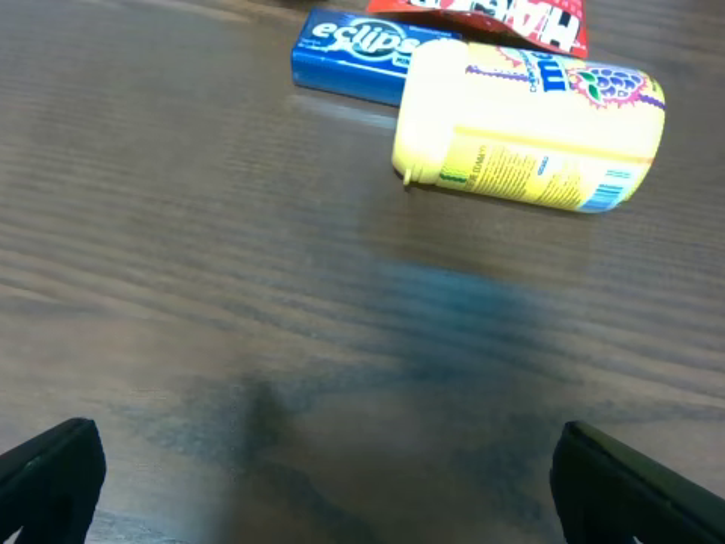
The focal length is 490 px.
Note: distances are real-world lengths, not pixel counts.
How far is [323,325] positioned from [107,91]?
167 millimetres

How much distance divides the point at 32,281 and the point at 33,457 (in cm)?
14.6

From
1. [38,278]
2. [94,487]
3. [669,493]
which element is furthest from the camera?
[38,278]

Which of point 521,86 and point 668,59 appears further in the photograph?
point 668,59

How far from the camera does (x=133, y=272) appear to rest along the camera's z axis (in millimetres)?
193

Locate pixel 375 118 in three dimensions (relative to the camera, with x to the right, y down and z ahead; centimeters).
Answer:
(0.6, -7.5, 24.1)

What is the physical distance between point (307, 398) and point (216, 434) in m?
0.034

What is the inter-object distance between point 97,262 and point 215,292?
0.172 ft

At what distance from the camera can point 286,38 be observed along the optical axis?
0.264m

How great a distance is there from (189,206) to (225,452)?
4.14 inches

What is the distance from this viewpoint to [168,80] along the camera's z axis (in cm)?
24.4

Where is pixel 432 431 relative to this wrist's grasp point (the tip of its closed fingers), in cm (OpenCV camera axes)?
(3.3, 2.2, 8.0)

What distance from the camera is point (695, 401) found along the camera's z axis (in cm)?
18.7

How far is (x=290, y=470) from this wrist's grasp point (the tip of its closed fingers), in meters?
0.079

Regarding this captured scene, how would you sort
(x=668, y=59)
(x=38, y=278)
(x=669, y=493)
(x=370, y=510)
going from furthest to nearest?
(x=668, y=59) → (x=38, y=278) → (x=370, y=510) → (x=669, y=493)

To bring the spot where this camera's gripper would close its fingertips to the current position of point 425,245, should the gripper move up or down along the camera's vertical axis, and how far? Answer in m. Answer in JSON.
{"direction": "up", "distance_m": 0.045}

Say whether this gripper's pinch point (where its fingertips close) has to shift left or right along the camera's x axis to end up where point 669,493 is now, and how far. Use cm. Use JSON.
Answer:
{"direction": "right", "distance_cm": 5.0}

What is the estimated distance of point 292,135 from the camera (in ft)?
0.763

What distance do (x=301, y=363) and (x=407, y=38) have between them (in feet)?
0.528

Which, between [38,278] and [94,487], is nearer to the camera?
[94,487]

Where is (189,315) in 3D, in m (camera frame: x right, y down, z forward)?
(-0.068, 0.017, 0.187)

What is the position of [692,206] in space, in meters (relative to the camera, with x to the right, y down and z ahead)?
(0.147, -0.029, 0.230)

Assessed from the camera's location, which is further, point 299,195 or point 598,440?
point 299,195

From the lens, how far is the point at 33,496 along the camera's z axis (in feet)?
0.233

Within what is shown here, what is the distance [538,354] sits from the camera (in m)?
0.191

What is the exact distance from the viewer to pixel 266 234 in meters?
0.206

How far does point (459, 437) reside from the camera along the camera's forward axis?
17.5cm
